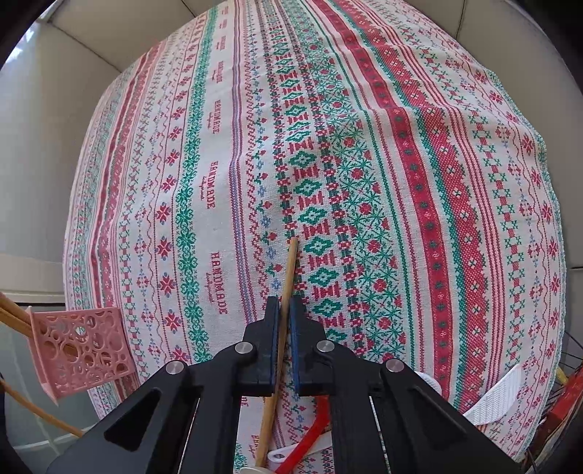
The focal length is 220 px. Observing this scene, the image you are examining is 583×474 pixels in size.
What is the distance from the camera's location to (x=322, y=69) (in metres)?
0.145

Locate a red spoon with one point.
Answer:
(309, 441)

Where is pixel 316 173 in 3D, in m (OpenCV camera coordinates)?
(0.020, -0.045, 0.133)

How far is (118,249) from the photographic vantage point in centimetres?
17.7

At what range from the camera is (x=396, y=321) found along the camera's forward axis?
112 millimetres

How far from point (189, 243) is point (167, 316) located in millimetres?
62

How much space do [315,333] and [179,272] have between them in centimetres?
11.2

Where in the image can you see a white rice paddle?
(499, 397)

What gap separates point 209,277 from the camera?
0.472ft

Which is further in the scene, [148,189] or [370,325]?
[148,189]

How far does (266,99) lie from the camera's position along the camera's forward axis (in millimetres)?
156

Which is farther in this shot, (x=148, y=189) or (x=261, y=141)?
(x=148, y=189)

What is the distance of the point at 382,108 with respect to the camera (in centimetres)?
12.0

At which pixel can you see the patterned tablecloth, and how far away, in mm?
(364, 146), 125 mm

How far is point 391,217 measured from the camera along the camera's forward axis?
11.9 centimetres

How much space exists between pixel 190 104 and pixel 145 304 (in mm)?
198

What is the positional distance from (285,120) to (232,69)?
0.341 ft

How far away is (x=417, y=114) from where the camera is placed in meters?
0.110

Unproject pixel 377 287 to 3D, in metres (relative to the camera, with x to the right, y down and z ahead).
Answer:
(0.052, 0.023, 0.117)

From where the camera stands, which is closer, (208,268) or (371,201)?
(371,201)
